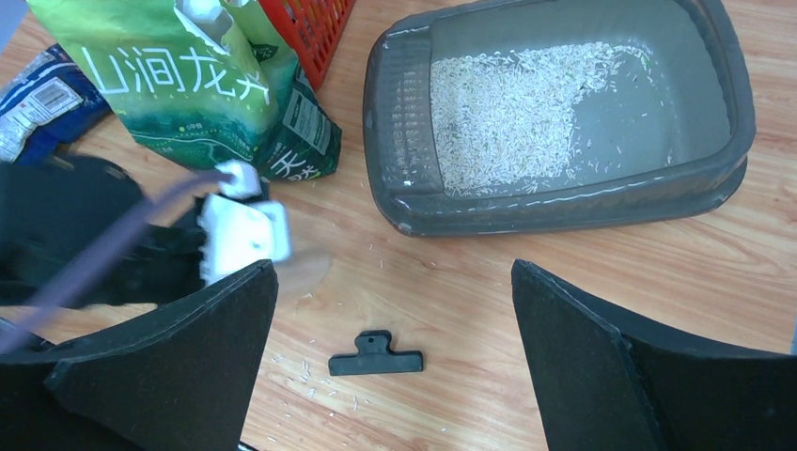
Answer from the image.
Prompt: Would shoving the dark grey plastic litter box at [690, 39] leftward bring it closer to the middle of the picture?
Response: yes

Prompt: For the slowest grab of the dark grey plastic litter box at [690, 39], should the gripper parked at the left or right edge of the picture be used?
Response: left

